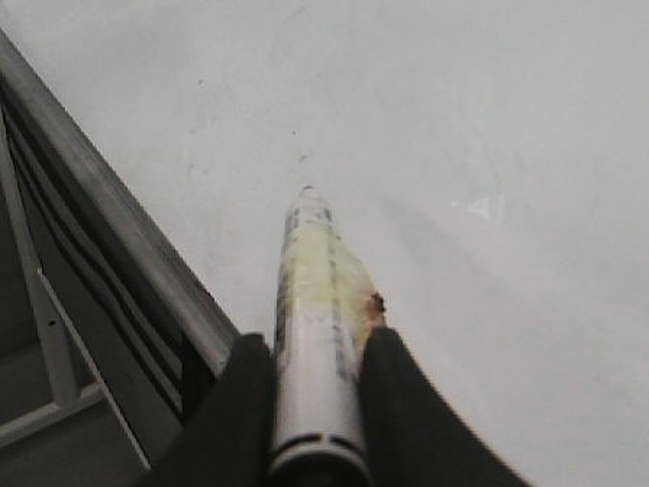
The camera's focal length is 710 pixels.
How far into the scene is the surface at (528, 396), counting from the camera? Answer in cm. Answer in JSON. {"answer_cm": 23}
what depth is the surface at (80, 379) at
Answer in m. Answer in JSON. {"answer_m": 1.19}
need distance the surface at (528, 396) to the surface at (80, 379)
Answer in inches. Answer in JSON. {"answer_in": 43}
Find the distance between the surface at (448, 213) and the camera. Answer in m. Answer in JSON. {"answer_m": 0.26}
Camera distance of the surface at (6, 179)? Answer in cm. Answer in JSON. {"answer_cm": 85}
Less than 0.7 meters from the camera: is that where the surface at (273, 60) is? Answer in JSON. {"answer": true}
